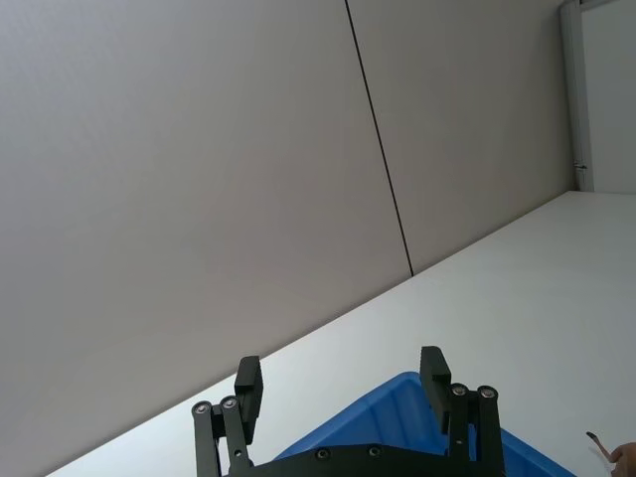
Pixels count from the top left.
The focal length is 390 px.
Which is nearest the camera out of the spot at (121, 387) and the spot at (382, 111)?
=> Comparing the spot at (121, 387) with the spot at (382, 111), the nearer to the camera is the spot at (121, 387).
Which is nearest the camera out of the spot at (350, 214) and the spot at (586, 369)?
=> Comparing the spot at (350, 214) with the spot at (586, 369), the nearer to the camera is the spot at (586, 369).
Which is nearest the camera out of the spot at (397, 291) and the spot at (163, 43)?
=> Comparing the spot at (397, 291) with the spot at (163, 43), the nearer to the camera is the spot at (163, 43).
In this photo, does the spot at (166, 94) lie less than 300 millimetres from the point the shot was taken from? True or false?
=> false
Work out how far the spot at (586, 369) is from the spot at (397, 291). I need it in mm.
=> The 3D distance between the spot at (586, 369) and the spot at (397, 291) comes to 282 millimetres.
